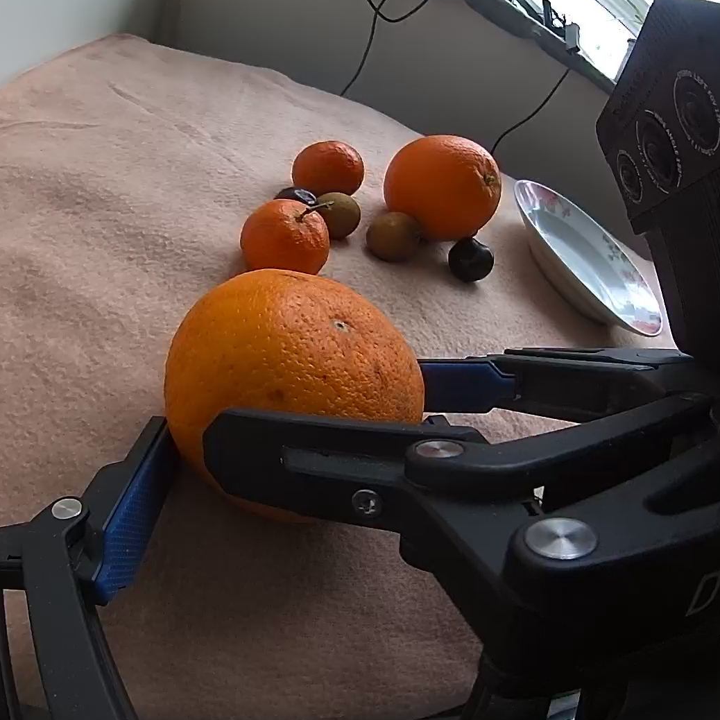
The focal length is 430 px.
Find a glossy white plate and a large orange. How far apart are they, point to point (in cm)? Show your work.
Glossy white plate: at (585, 265), depth ~ 32.9 cm
Large orange: at (273, 340), depth ~ 9.3 cm
Offset in the image plane ~ 27.6 cm
Depth offset = 32.9 - 9.3 = 23.6 cm
Total distance = sqrt(offset in the image plane**2 + depth offset**2) = sqrt(27.6**2 + 23.6**2) = 36.3 cm
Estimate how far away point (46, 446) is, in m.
0.103
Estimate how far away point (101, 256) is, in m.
0.158
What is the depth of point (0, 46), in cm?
18.3
